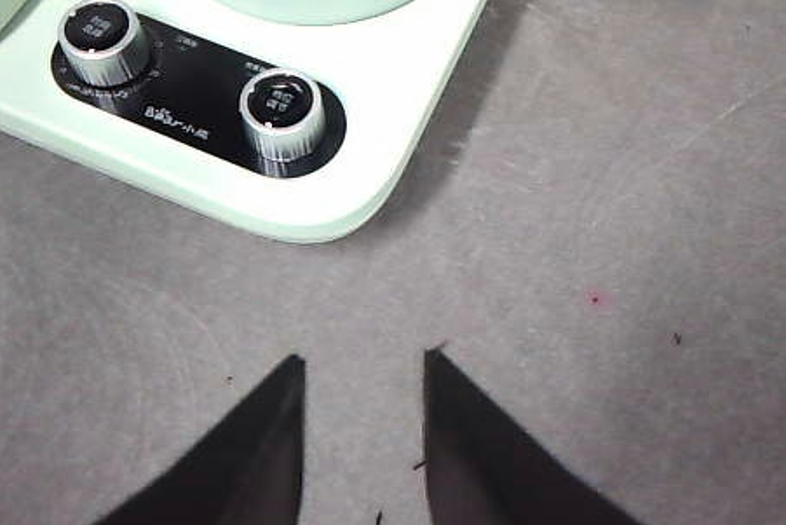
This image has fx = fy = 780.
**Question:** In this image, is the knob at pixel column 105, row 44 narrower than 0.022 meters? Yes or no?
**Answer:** No

